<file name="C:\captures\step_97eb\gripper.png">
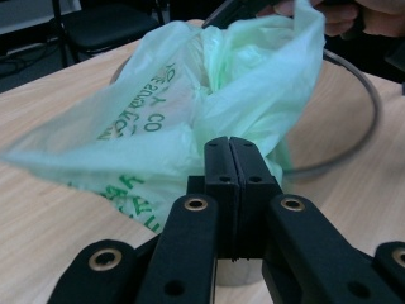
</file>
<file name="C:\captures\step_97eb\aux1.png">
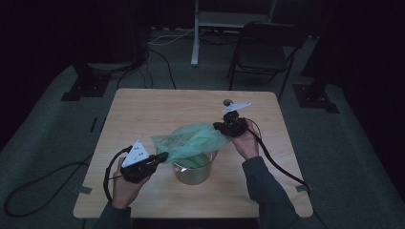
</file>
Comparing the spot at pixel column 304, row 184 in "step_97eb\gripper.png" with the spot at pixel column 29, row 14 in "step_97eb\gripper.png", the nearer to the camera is the spot at pixel column 304, row 184 in "step_97eb\gripper.png".
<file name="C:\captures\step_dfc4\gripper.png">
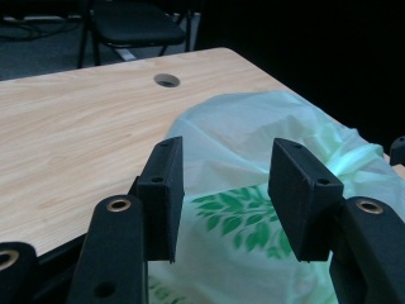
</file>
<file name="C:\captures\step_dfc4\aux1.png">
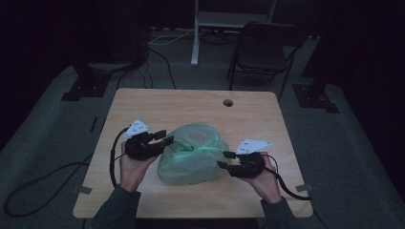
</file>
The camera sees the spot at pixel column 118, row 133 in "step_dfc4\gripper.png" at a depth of 39.2 cm.
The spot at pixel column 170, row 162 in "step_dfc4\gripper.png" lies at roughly 8.5 cm from the camera.
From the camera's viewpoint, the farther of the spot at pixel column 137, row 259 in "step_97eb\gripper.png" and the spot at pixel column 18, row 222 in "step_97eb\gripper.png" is the spot at pixel column 18, row 222 in "step_97eb\gripper.png".
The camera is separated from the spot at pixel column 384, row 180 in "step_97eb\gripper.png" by 32.1 cm.
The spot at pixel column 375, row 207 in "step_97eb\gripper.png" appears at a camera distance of 29.5 cm.
